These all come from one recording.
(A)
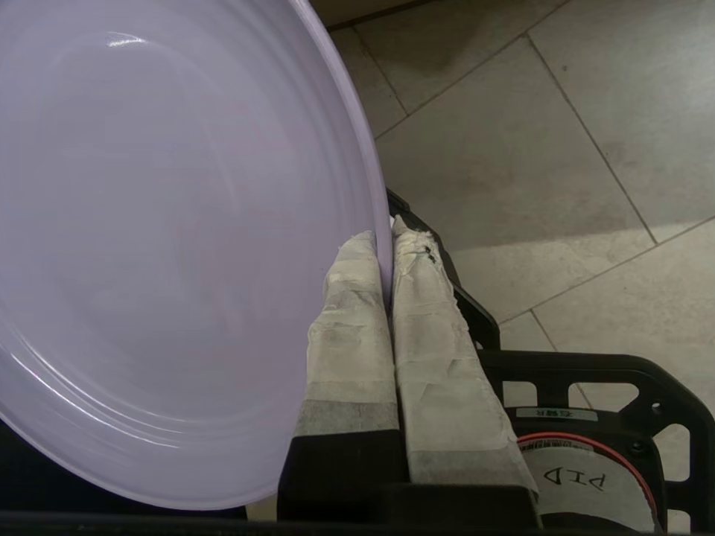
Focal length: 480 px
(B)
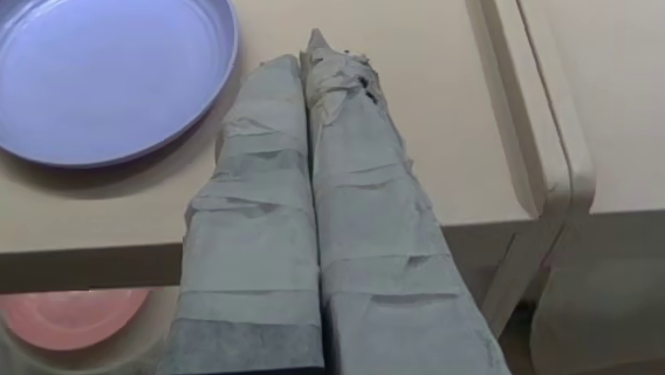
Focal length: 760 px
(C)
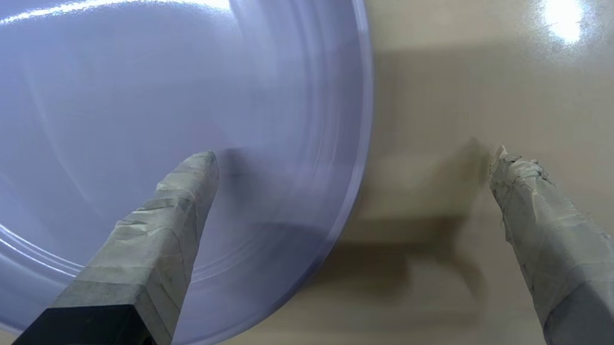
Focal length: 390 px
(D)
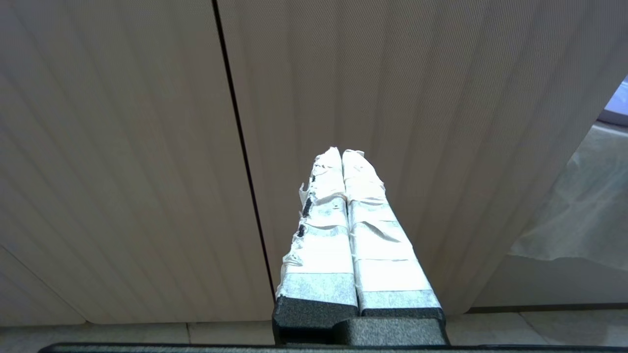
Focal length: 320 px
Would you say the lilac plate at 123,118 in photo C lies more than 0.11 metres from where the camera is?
yep

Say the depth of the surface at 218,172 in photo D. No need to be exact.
The surface at 218,172 in photo D sits about 0.40 metres away.

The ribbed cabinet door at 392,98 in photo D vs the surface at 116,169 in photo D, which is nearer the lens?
The ribbed cabinet door at 392,98 in photo D, I think.

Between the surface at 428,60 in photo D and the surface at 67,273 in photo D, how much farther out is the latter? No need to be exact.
About 0.25 metres.

